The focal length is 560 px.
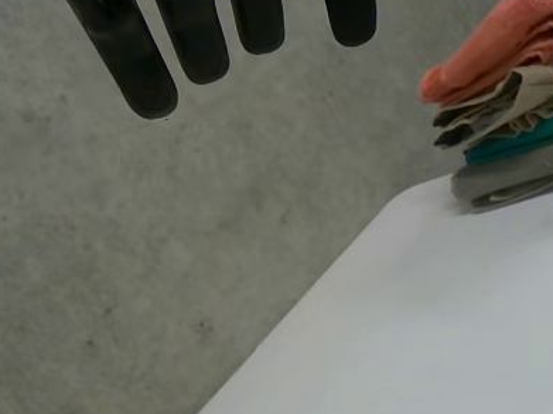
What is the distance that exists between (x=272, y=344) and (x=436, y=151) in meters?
0.549

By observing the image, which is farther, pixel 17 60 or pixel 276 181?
pixel 276 181

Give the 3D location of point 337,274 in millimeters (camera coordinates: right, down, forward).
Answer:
(90, 99, 815)

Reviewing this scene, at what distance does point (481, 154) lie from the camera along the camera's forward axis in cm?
65.2

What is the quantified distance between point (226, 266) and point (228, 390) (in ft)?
0.533

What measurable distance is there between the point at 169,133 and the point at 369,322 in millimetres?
371

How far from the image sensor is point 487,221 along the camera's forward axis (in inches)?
25.03

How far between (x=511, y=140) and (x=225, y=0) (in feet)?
1.623

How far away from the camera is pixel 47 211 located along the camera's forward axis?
26.17 inches

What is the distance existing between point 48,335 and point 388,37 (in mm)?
792

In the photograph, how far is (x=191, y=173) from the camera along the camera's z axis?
775mm

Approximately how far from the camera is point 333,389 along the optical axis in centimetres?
54.1

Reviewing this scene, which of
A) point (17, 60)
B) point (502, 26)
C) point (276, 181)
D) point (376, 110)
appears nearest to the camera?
point (502, 26)

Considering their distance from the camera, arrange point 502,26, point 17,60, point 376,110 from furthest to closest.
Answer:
point 376,110
point 17,60
point 502,26

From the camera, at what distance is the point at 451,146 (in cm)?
64.6

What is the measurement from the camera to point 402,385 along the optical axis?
0.469 meters

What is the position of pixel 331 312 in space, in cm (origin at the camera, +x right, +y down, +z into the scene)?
(7.1, 13.4, 70.5)

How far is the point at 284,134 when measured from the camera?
878 millimetres

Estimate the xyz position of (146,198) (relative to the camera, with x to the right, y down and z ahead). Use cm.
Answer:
(-16.3, -1.1, 73.2)

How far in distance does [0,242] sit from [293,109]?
0.459m

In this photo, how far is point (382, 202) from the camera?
0.968m

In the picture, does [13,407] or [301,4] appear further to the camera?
[301,4]

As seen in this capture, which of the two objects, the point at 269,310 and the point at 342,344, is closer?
the point at 342,344
